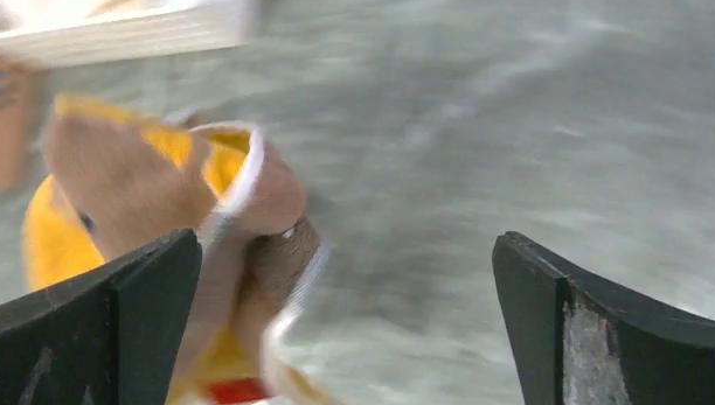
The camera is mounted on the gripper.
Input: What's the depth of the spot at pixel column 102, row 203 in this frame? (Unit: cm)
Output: Estimated at 18.9 cm.
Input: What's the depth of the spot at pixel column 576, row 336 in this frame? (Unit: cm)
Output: Estimated at 9.2 cm.
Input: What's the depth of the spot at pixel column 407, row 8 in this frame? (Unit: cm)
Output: Estimated at 39.6 cm.
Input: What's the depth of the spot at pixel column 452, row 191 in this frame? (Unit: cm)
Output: Estimated at 35.9 cm.
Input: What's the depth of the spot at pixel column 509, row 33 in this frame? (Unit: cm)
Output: Estimated at 36.1 cm.
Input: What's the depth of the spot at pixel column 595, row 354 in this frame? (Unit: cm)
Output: Estimated at 8.4 cm.
